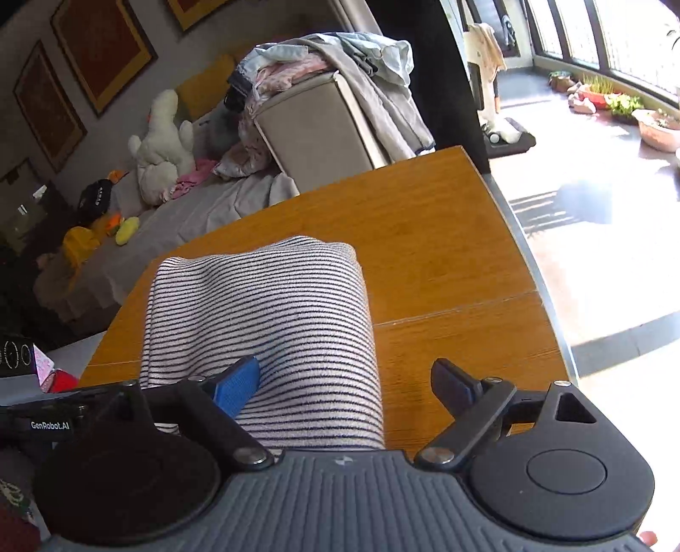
Need depth of pixel (176, 294) from the camera.

approx. 7.1 inches

Between pixel (450, 166) and pixel (199, 66), how far is it?

approx. 64.1 inches

Estimate depth: pixel (450, 166).

approx. 13.0 inches

Say the depth of pixel (199, 66).

approx. 48.7 inches

Please give distance of pixel (176, 294) from pixel (150, 88).

approx. 75.9 inches

How much distance separates the camera from pixel (546, 133)?

approx. 53.2 inches

Straight-line distance, pixel (546, 133) to pixel (237, 384)?

approx. 76.2 inches

